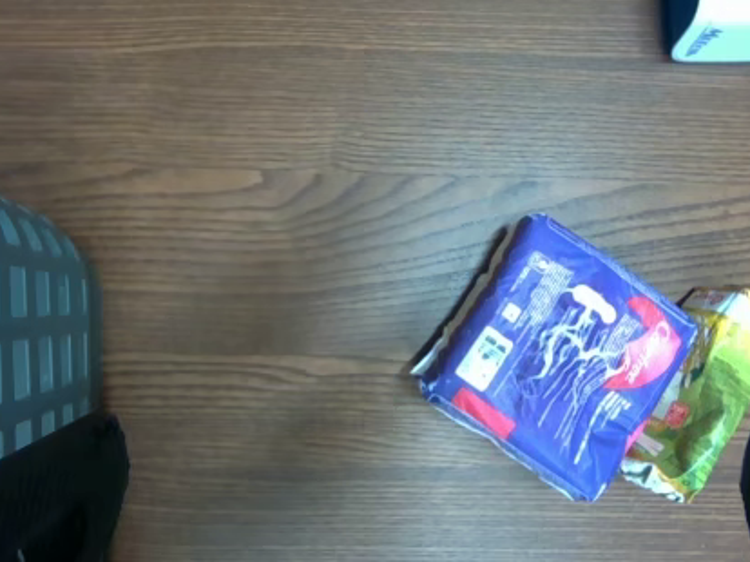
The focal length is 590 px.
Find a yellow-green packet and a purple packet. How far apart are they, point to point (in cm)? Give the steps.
Yellow-green packet: pixel (714, 388), depth ≈ 35.0 cm
Purple packet: pixel (549, 365), depth ≈ 33.7 cm
Offset in the image plane ≈ 10.3 cm
Depth offset = 35.0 - 33.7 = 1.3 cm
Total distance = √(offset in the image plane² + depth offset²) = √(10.3² + 1.3²) = 10.4 cm
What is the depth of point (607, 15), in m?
0.429
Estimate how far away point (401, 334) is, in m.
0.395
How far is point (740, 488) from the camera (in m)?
0.087
